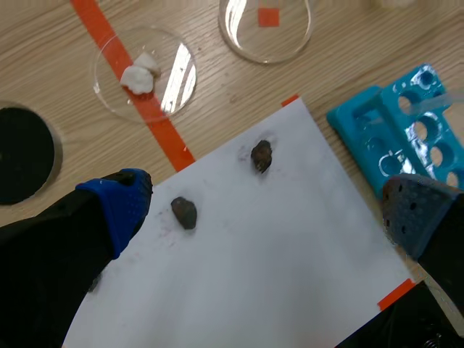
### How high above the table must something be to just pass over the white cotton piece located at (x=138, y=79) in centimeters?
1.5 centimetres

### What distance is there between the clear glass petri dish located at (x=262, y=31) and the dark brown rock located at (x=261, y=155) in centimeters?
12.5 centimetres

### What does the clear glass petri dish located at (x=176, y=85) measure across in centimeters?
9.3 centimetres

